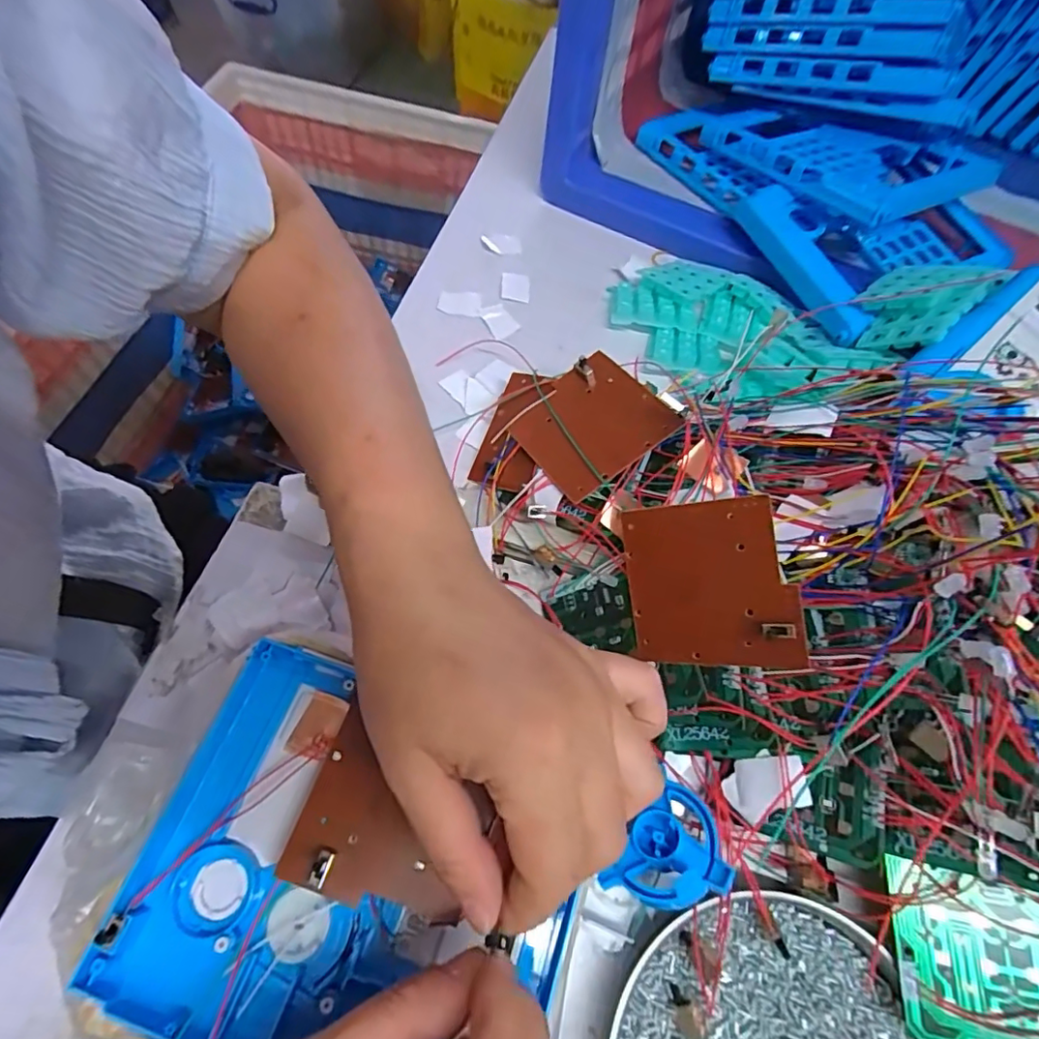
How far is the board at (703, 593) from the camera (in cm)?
25.2
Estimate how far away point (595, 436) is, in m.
0.304
